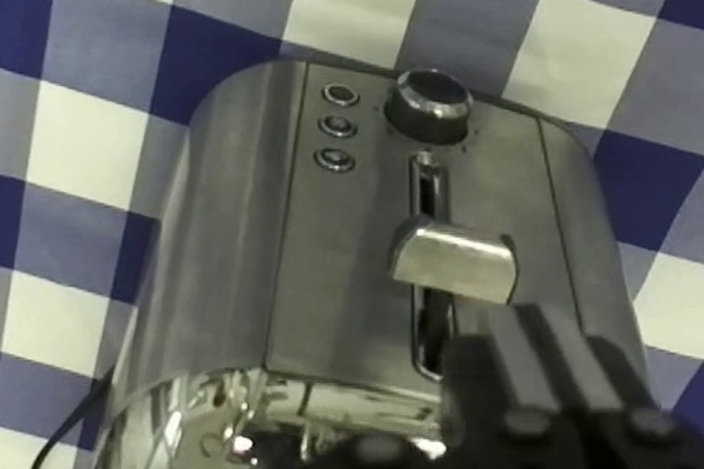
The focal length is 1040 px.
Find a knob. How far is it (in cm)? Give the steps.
Position in the image: (429, 108)
Edges: (388, 100), (469, 113)
Span in pixels = √((469 - 388)² + (113 - 100)²) = 82 px
Real span ≈ 2.6 cm
Distance = focal length · real span / span in pixels = 1040 · 2.6 / 82 = 33.0 cm
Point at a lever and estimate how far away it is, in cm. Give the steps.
Position in the image: (454, 263)
Edges: (393, 245), (518, 276)
Span in pixels = √((518 - 393)² + (276 - 245)²) = 129 px
Real span ≈ 3.1 cm
Distance = focal length · real span / span in pixels = 1040 · 3.1 / 129 = 25.0 cm
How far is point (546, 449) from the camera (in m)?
0.125
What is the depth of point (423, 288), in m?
0.268
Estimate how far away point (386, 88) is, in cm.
34.4
